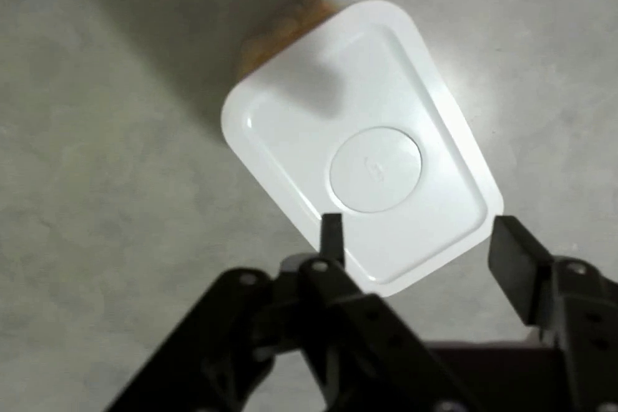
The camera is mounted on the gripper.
(1) What's the white lid's width? (Unit: meters) Answer in a sentence.
Solution: The real width of the white lid is roughly 0.106 meters.
(2) How far is the white lid from me, looking through this camera? (Unit: meters) Answer in a sentence.
Solution: From the lens, the white lid is about 0.246 meters away.
